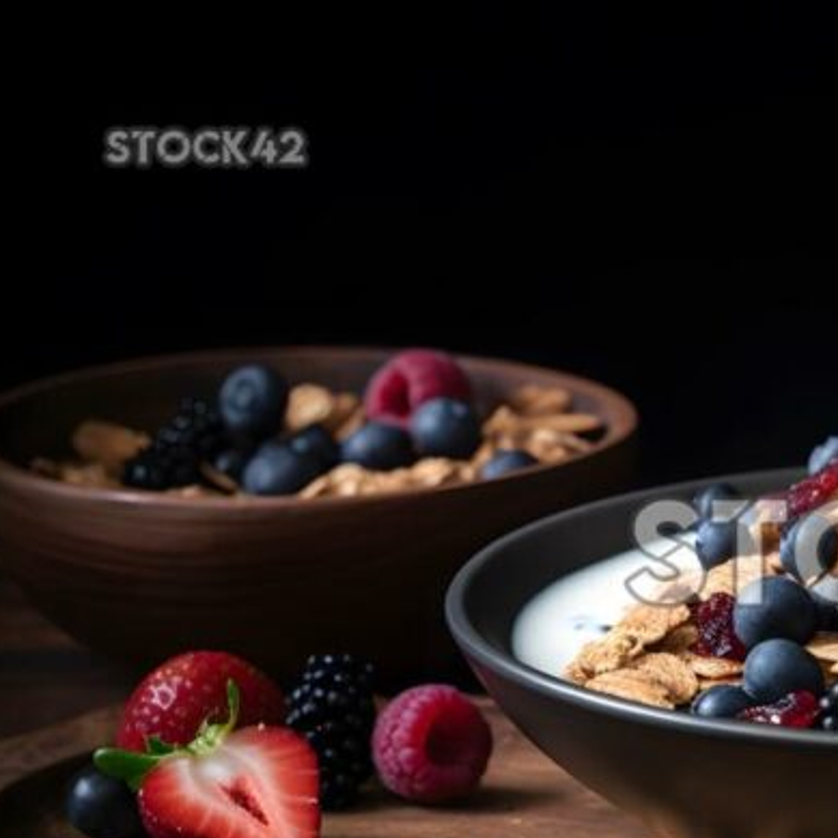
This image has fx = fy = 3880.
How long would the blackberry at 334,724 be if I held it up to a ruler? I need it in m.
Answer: 0.028
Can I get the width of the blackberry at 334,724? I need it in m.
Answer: 0.016
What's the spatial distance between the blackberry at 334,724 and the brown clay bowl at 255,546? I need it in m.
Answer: 0.062
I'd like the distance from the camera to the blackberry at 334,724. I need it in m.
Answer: 0.715
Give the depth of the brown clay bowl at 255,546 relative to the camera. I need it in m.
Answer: 0.762
